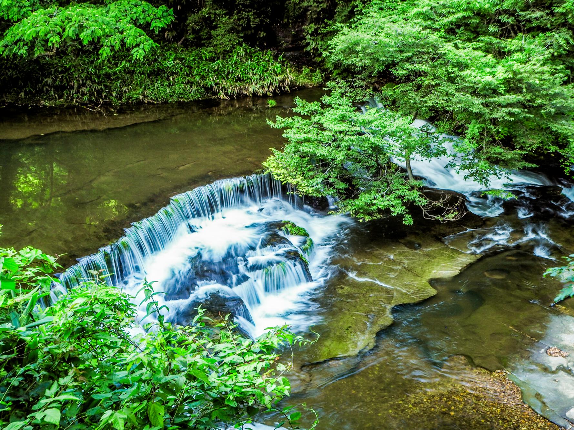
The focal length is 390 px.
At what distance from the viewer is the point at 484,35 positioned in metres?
11.1

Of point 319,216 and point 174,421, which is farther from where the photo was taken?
point 319,216

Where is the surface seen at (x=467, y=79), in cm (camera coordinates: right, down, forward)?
(399, -299, 872)

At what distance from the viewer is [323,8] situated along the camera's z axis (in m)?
16.5

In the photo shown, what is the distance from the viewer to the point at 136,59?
47.2ft

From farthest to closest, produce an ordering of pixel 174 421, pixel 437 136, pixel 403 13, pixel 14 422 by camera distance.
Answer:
1. pixel 403 13
2. pixel 437 136
3. pixel 174 421
4. pixel 14 422

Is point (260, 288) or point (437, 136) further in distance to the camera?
point (437, 136)

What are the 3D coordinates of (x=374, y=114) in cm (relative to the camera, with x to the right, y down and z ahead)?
(187, -216, 845)

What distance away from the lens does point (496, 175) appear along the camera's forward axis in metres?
9.19

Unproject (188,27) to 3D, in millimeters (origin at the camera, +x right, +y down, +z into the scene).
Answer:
(-3969, -7580, 15914)

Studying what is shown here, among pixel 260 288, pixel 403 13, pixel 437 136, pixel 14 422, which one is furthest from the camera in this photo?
pixel 403 13

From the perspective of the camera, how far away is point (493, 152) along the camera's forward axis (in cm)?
909

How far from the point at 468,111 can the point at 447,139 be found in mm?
1126

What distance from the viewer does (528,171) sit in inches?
489

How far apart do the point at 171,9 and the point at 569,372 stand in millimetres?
14158

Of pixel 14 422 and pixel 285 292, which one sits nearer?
pixel 14 422

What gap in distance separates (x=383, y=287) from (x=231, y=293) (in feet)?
9.55

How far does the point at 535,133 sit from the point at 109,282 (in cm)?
981

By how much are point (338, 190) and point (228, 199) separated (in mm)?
2684

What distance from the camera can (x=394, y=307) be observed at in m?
7.11

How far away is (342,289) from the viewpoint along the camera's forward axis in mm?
7617

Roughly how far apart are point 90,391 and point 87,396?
0.04m

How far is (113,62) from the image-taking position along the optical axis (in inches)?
557
